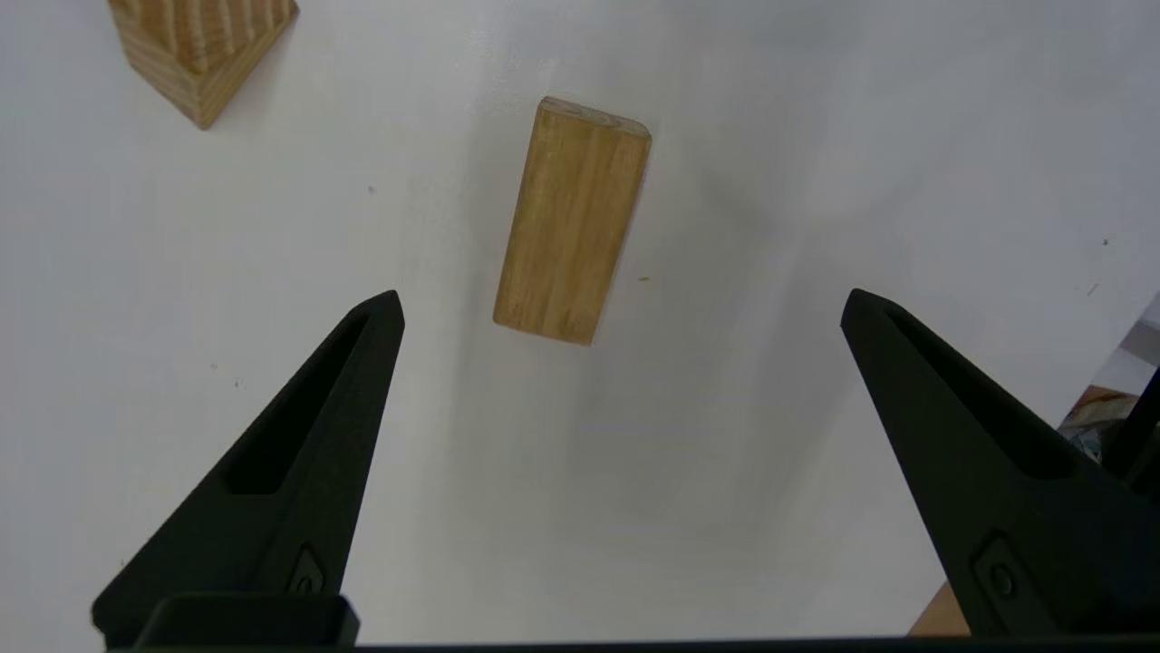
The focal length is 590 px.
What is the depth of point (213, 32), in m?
0.149
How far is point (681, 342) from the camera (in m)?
0.201
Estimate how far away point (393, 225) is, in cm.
18.5
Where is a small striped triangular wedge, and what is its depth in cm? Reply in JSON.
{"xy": [201, 46], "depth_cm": 14.7}
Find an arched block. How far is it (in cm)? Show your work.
Position in the image: (573, 220)
Opposite edges: (515, 209), (626, 235)
Size in pixels = √((626 − 515)² + (235 − 209)²) = 114 px
Actual size ≈ 3.0 cm
Distance = focal length × actual size / size in pixels = 590 × 3.0 / 114 = 15.5 cm
